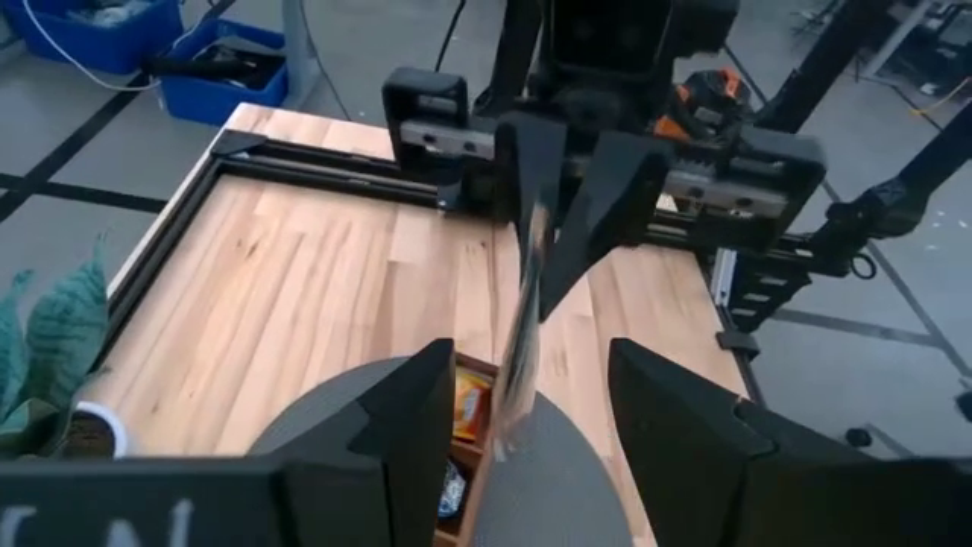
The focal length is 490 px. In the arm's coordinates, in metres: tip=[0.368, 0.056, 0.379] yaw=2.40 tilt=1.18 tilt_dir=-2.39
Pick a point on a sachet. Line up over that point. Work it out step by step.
Sachet: at (524, 327)
Going straight down, the gripper lands: below the image
Gap right in the image ≈ 0.007 m
Gap up in the image ≈ 0.039 m
Image right, in the arm's axes = (cos(yaw), sin(yaw)) = (cos(2.40), sin(2.40)) = (-0.737, 0.675)
Image up, in the arm's axes = (-sin(yaw), cos(yaw)) = (-0.675, -0.737)
Move = gap right * image right + gap up * image up = 0.007 * (-0.737, 0.675) + 0.039 * (-0.675, -0.737) = (-0.031, -0.024) m
Target = tip + move = (0.368, 0.056) + (-0.031, -0.024) = (0.337, 0.032) m
Length of the move = sqrt((-0.031)^2 + (-0.024)^2) = 0.039 m
Lined up already (within 0.02 m)? 0.039 >= 0.02, so no
